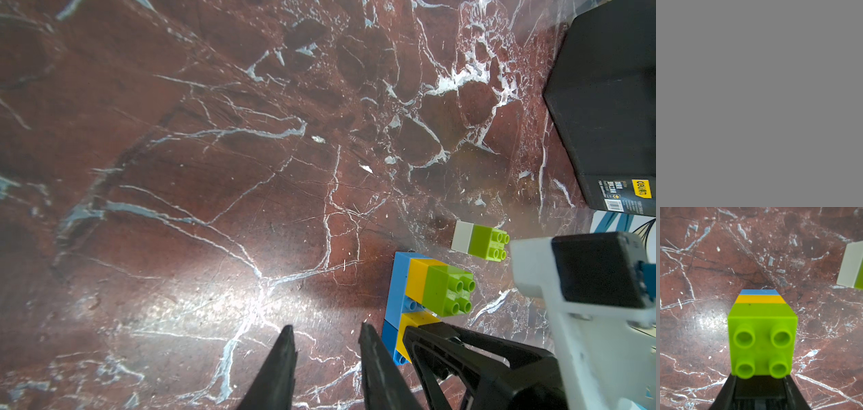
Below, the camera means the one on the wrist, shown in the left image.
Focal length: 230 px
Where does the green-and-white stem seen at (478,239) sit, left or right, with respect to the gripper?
The green-and-white stem seen at (478,239)? right.
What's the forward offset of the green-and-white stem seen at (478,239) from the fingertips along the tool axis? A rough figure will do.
Close to 14 cm.
